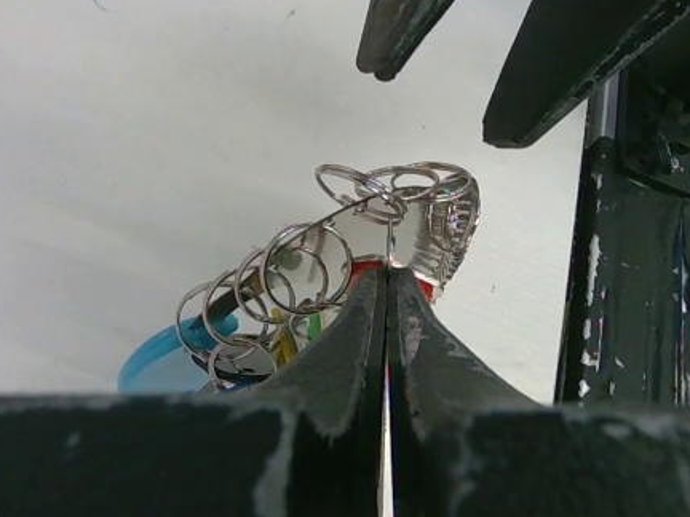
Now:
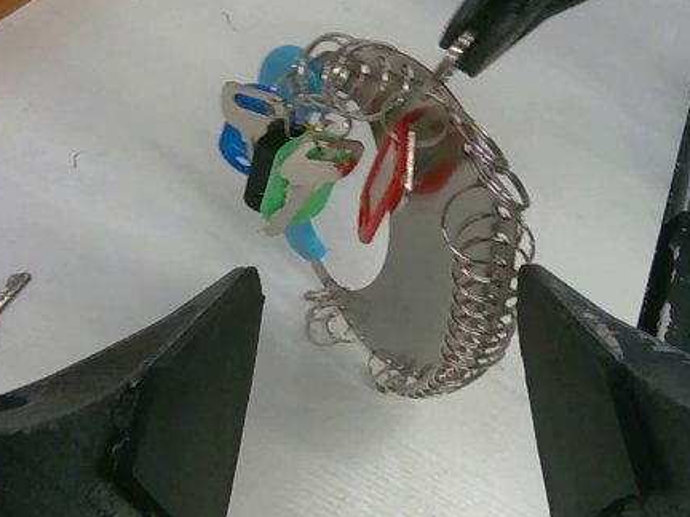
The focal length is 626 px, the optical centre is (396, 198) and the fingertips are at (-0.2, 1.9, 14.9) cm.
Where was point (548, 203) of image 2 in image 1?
[472, 154]
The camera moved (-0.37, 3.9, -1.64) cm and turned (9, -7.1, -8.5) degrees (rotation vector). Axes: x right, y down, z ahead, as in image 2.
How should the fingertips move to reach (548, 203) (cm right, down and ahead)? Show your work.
Same point in image 1: (472, 154)
Lens distortion: small
Without the rotation = (472, 154) rotated by (-9, 7.1, 8.5) degrees = (551, 270)
Parallax in y = 270 - 203 = 67 px
Pixels from centre = 270 - 198 = 72 px
Depth = (focal length * move down - pixels from centre * move ahead) / parallax = (626 * 3.9 - 72 * (-1.64)) / 67 = (2441.4 - (-118.08)) / 67 = 2559.48 / 67 = 38.2 cm
Right of the camera = (x - centre x) * depth / focal length = (548 - 396) * 38.2 / 626 = 9.3 cm
Down from the camera = (y - centre y) * depth / focal length = (203 - 198) * 38.2 / 626 = 0.3 cm
From the fingertips = (right, down, depth) - fingertips = (9.3, 0.3, 38.2) - (-0.2, 1.9, 14.9) = (9.5, -1.6, 23.3) cm
Between the fingers? no
